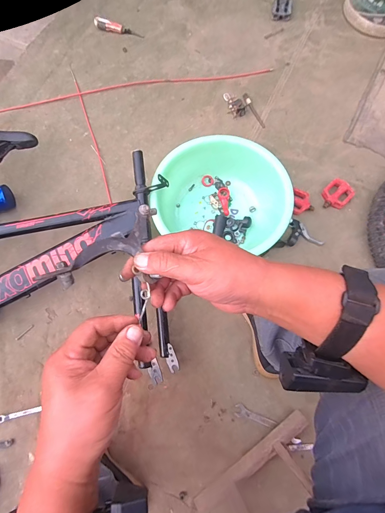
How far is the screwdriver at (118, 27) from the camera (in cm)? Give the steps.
Opposite edges: (93, 22), (143, 36)
True span across the view ~ 19.0 cm
Span in the image = sqrt((143 - 93)**2 + (36 - 22)**2) = 52 px
Focal length ~ 290 px
Depth = focal length * true span / span in the image = 290 * 19.0 / 52 = 106.0 cm
